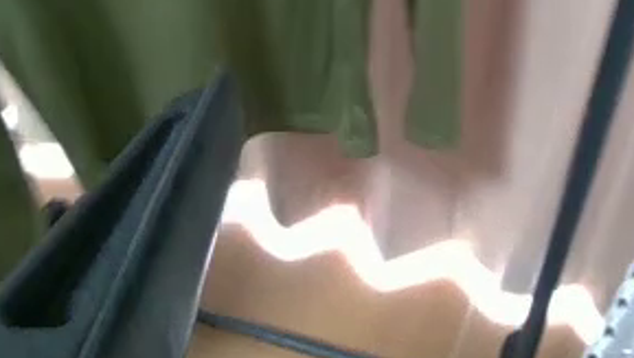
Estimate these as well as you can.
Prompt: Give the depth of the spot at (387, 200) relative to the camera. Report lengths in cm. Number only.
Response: 95.0

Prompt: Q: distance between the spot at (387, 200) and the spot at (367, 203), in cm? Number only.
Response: 3.0

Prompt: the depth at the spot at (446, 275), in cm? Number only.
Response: 99.1

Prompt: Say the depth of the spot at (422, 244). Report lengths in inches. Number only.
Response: 39.1

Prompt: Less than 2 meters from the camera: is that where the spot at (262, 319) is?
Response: Yes.

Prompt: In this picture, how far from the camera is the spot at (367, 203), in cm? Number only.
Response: 96.7

